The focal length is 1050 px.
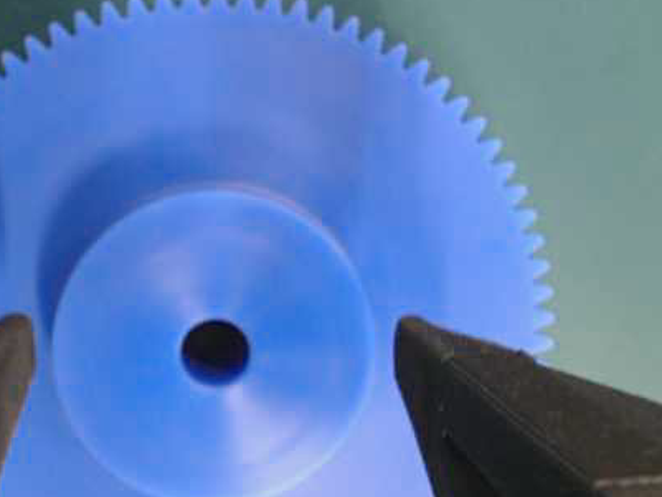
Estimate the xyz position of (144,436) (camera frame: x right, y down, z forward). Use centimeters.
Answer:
(-3.1, 3.2, 17.5)

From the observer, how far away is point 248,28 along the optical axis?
179 mm

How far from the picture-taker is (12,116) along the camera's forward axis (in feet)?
0.570

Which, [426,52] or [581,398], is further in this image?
[426,52]

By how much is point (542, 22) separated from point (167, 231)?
7.7cm

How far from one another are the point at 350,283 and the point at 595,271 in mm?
47

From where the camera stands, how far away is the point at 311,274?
179 millimetres

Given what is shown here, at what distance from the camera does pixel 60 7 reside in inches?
7.10

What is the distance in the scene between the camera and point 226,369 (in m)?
0.179

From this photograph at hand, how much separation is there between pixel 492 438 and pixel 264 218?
66mm

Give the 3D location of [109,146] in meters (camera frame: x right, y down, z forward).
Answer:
(-0.037, -0.017, 0.176)

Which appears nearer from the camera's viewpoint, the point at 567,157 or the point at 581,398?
the point at 581,398

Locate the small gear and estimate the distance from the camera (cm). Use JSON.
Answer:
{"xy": [212, 322], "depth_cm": 18.1}

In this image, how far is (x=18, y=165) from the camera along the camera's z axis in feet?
0.572

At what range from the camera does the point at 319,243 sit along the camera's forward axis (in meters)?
0.179

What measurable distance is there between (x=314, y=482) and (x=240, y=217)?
0.050 m

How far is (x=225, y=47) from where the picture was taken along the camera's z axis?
179mm
